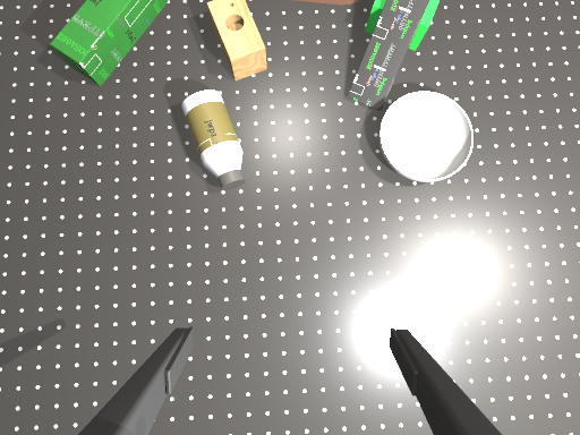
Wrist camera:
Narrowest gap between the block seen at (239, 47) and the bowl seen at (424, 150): 16 cm
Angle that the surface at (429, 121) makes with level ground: 27 deg
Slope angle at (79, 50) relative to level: 1 deg
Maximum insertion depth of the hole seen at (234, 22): 2 cm
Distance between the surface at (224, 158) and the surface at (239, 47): 13 cm
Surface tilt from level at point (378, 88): 28 deg
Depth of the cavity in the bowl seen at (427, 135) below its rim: 3 cm
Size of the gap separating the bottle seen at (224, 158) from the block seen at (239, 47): 3 cm
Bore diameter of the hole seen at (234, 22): 2 cm
